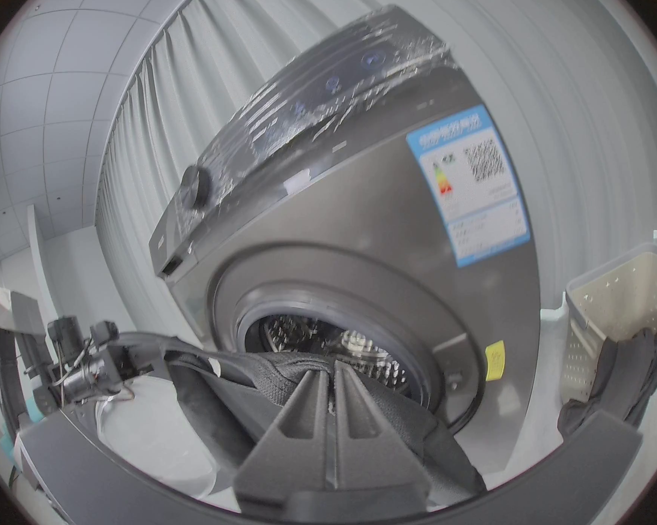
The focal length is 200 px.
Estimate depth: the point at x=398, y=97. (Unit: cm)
11.1
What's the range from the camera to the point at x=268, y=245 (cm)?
20.7
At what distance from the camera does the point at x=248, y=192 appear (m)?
0.186
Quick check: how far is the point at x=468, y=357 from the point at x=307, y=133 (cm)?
26.6
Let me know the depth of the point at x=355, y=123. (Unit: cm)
12.9
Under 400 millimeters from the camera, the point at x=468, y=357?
Yes
